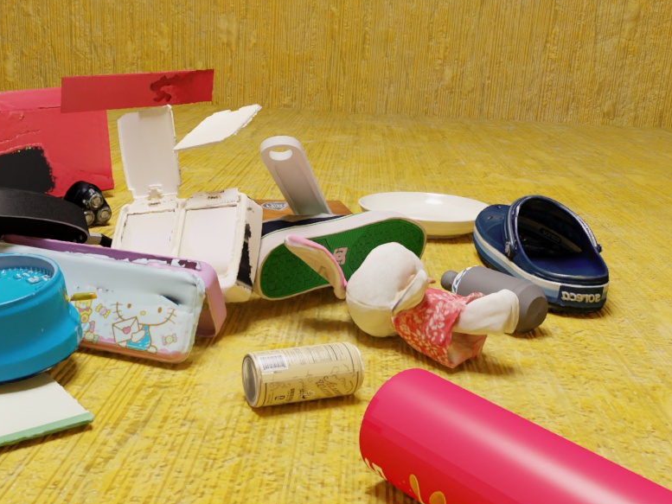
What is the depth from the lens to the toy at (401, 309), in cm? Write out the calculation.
Opposite edges: (287, 237), (512, 333)
Real span across the view ≈ 20.6 cm
Span in the image = √((512 - 287)² + (333 - 237)²) = 245 px
Focal length ≈ 790 px
Depth = focal length × real span / span in the image = 790 × 20.6 / 245 = 66.4 cm
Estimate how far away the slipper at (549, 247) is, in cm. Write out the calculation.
Opposite edges: (478, 213), (606, 298)
Real span across the view ≈ 16.6 cm
Span in the image = √((606 - 478)² + (298 - 213)²) = 154 px
Depth = focal length × real span / span in the image = 790 × 16.6 / 154 = 85.2 cm
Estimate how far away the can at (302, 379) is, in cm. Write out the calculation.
Opposite edges: (241, 381), (363, 366)
Real span across the view ≈ 8.7 cm
Span in the image = √((363 - 241)² + (381 - 366)²) = 123 px
Depth = focal length × real span / span in the image = 790 × 8.7 / 123 = 55.9 cm
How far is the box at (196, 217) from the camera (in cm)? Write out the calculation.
Opposite edges: (124, 114), (251, 297)
Real span across the view ≈ 20.0 cm
Span in the image = √((251 - 124)² + (297 - 114)²) = 223 px
Depth = focal length × real span / span in the image = 790 × 20.0 / 223 = 70.9 cm
